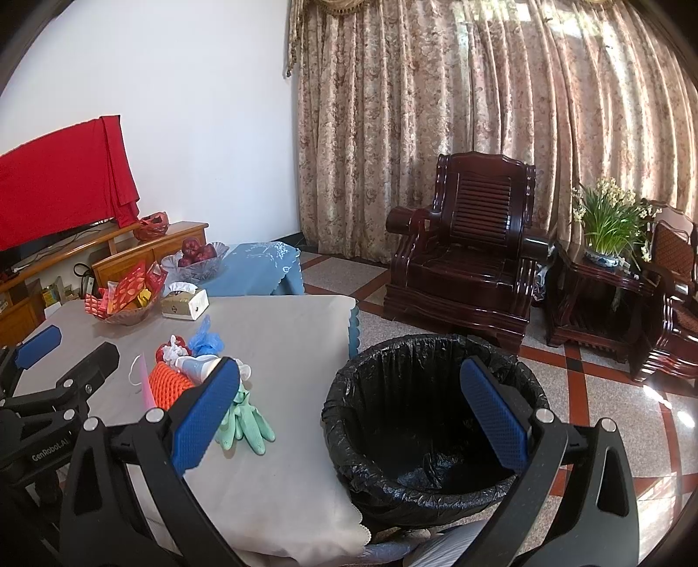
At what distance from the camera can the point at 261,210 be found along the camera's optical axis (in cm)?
240.2

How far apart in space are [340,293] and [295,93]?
217.5 centimetres

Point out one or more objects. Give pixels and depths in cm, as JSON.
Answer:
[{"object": "bin", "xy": [432, 419], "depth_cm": 49.7}, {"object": "desk", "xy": [279, 332], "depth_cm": 56.6}]

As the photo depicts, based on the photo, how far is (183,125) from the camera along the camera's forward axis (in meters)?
1.480

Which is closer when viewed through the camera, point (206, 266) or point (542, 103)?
point (206, 266)

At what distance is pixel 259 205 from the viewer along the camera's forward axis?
2.359 meters

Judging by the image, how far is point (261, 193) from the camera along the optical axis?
2.339 m

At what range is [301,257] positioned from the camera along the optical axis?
101.39 inches

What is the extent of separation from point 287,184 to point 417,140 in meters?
1.407

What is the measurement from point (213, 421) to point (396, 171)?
2.201m

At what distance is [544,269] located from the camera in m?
1.496

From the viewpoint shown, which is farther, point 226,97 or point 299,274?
point 226,97

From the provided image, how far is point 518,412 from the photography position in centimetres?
6.8

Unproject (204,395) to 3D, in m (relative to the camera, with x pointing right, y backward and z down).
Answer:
(-0.052, -0.080, 0.039)

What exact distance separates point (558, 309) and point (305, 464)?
1.446 metres

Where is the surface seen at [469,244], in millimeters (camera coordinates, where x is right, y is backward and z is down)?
(784, -1638, -274)

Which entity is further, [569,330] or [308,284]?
[308,284]

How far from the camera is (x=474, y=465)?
40.4cm
